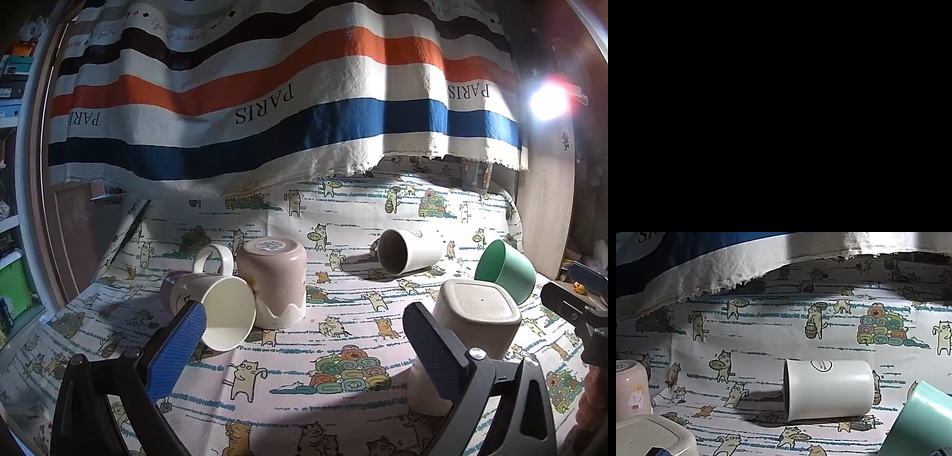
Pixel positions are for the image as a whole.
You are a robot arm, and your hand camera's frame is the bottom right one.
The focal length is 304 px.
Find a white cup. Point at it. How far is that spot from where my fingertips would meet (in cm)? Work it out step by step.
Where the fingertips would meet: at (805, 445), depth ≈ 12.9 cm
White cup: at (828, 388), depth ≈ 36.7 cm
Forward = object depth − fingertip depth = 36.7 − 12.9 = 23.8 cm
Right of the fingertips ≈ 3.0 cm
Down from the fingertips ≈ -0.4 cm
Straight-line distance = √(forward² + right² + down²) = √(23.8² + 3.0² + (-0.4)²) = 24.0 cm
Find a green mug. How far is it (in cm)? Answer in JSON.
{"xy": [936, 438], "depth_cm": 21.0}
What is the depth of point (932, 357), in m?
0.42
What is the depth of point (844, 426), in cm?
38.5
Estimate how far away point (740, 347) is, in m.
0.47
